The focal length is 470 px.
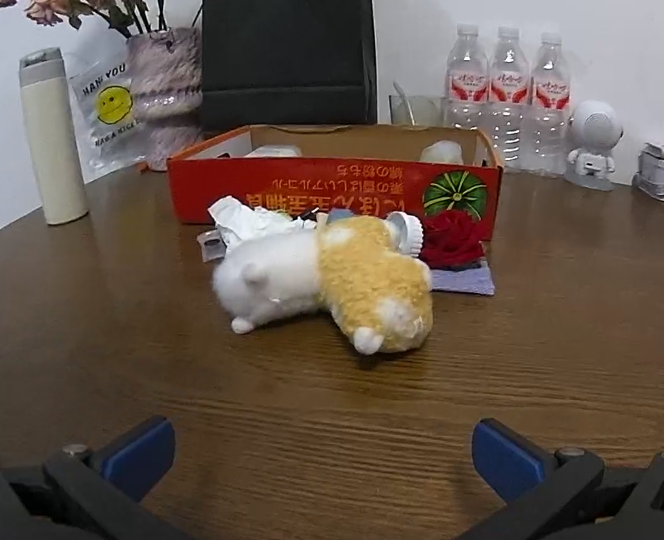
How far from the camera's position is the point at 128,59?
2.147ft

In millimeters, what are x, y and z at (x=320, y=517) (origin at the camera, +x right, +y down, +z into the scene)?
(-4, 96, 163)

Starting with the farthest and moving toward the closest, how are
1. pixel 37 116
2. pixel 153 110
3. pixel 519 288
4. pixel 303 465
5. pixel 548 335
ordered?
pixel 153 110, pixel 37 116, pixel 519 288, pixel 548 335, pixel 303 465

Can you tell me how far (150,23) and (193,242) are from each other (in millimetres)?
464

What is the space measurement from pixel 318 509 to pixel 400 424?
0.061 meters

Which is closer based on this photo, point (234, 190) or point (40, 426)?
point (40, 426)

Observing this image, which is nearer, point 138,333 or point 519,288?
point 138,333

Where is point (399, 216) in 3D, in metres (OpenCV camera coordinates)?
(0.051, -0.041, 0.353)

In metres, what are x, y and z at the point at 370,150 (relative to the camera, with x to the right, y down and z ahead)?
(0.051, -0.160, 0.611)

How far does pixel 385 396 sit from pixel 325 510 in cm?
7.5

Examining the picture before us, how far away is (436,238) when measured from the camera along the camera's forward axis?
0.348 m

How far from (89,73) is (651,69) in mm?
950

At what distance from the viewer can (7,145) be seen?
3.040 feet

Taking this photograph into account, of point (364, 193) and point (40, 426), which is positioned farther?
point (364, 193)

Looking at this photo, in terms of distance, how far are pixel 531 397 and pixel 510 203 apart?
1.132ft

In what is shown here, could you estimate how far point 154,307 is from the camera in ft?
1.048

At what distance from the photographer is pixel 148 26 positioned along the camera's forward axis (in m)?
0.621

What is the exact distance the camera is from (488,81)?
0.610 m

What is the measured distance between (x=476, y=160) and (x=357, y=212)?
0.233 m

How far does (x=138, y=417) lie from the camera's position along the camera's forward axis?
21.6 cm

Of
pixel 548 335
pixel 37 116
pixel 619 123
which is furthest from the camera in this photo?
pixel 619 123

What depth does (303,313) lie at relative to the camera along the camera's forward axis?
0.302 metres

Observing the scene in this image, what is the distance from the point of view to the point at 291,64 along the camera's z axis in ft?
2.007
